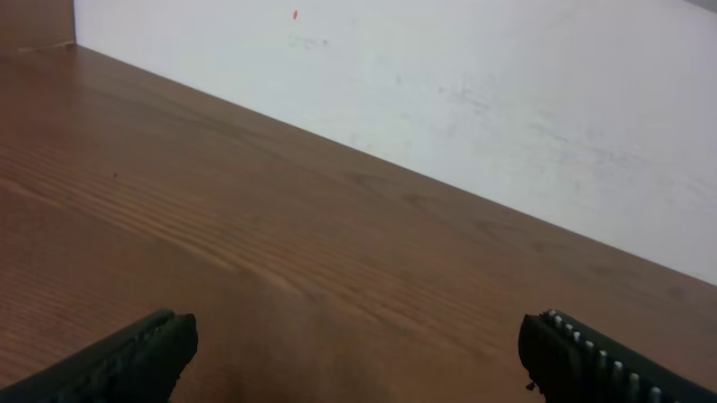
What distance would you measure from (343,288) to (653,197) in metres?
0.562

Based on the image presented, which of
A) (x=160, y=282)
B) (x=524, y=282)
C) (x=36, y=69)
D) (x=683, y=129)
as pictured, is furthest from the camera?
(x=683, y=129)

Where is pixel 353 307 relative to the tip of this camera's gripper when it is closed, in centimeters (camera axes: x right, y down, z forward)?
(-0.6, 6.2, 23.4)

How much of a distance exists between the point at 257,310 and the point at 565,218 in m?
0.558

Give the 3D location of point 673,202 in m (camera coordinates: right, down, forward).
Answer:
(0.513, 0.000, 0.591)

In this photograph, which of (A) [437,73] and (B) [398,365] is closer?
(B) [398,365]

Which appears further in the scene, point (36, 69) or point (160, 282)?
point (36, 69)

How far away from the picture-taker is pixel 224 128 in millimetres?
537

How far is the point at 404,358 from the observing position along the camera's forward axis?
301 mm

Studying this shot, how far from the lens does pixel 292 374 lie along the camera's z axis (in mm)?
259

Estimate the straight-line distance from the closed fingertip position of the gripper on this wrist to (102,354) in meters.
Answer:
0.055

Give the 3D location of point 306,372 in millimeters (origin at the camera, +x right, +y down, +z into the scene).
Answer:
(-40, 124, 264)

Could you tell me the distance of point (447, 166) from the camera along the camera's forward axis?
61.6cm

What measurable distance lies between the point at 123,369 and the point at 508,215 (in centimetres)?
61.3

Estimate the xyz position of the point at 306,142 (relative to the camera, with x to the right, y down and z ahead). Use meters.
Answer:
(-0.088, -0.095, 0.583)

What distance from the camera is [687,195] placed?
58.2cm

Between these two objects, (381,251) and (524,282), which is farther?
(524,282)

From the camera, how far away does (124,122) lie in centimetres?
46.0

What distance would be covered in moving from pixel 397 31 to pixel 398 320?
40.8 centimetres

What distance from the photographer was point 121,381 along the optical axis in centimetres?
6.6

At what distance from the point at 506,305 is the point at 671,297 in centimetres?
34.8

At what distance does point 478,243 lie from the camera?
500 mm

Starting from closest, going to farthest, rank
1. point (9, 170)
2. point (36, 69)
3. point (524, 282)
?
point (9, 170)
point (524, 282)
point (36, 69)

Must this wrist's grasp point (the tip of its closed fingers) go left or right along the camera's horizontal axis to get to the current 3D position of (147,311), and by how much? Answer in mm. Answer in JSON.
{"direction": "left", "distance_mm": 154}

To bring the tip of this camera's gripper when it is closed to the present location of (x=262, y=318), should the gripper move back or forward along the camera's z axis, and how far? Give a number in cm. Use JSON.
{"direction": "forward", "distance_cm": 19.4}

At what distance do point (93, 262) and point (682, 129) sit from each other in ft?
2.463

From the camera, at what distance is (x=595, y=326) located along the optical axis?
1.404 ft
